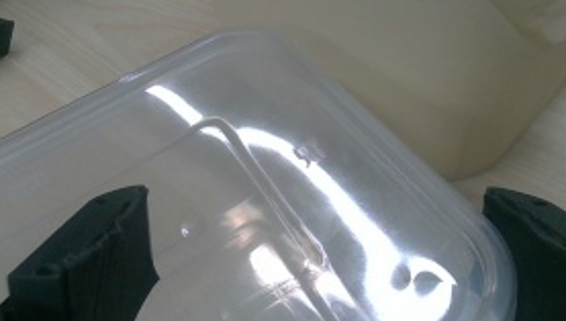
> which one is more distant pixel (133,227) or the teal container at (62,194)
not in this picture
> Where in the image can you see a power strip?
power strip not visible
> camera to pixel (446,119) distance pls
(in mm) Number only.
150
